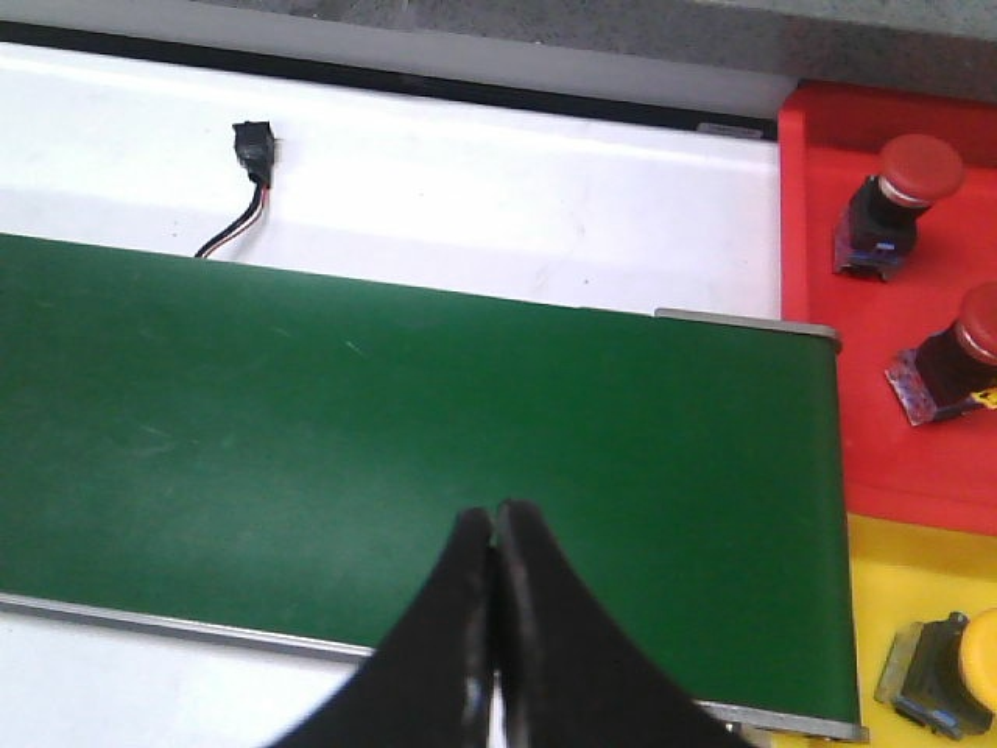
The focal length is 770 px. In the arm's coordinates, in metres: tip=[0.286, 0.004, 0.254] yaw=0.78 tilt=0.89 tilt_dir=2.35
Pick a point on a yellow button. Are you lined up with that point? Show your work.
Yellow button: at (977, 653)
Spot straight below the gripper: (515, 704)
Gap right in the image ≈ 0.157 m
Gap up in the image ≈ 0.014 m
Image right, in the arm's axes = (cos(yaw), sin(yaw)) = (cos(0.78), sin(0.78)) = (0.711, 0.703)
Image up, in the arm's axes = (-sin(yaw), cos(yaw)) = (-0.703, 0.711)
Move = gap right · image right + gap up · image up = 0.157 · (0.711, 0.703) + 0.014 · (-0.703, 0.711) = (0.102, 0.120) m
Target = tip + move = (0.286, 0.004) + (0.102, 0.120) = (0.388, 0.124) m
Distance to move = √(0.102² + 0.120²) = 0.157 m
Lined up (within 0.02 m)? 0.157 ≥ 0.02, so no
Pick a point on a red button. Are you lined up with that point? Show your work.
Red button: at (923, 164)
Spot straight below the gripper: (515, 704)
Gap right in the image ≈ 0.194 m
Gap up in the image ≈ 0.224 m
Image right, in the arm's axes = (cos(yaw), sin(yaw)) = (cos(0.78), sin(0.78)) = (0.711, 0.703)
Image up, in the arm's axes = (-sin(yaw), cos(yaw)) = (-0.703, 0.711)
Move = gap right · image right + gap up · image up = 0.194 · (0.711, 0.703) + 0.224 · (-0.703, 0.711) = (-0.020, 0.296) m
Target = tip + move = (0.286, 0.004) + (-0.020, 0.296) = (0.266, 0.300) m
Distance to move = √((-0.020)² + 0.296²) = 0.297 m
Lined up (within 0.02 m)? 0.297 ≥ 0.02, so no
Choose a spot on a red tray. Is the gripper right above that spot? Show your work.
Red tray: at (929, 474)
Spot straight below the gripper: (515, 704)
Gap right in the image ≈ 0.197 m
Gap up in the image ≈ 0.104 m
Image right, in the arm's axes = (cos(yaw), sin(yaw)) = (cos(0.78), sin(0.78)) = (0.711, 0.703)
Image up, in the arm's axes = (-sin(yaw), cos(yaw)) = (-0.703, 0.711)
Move = gap right · image right + gap up · image up = 0.197 · (0.711, 0.703) + 0.104 · (-0.703, 0.711) = (0.067, 0.212) m
Target = tip + move = (0.286, 0.004) + (0.067, 0.212) = (0.353, 0.216) m
Distance to move = √(0.067² + 0.212²) = 0.222 m
Lined up (within 0.02 m)? 0.222 ≥ 0.02, so no
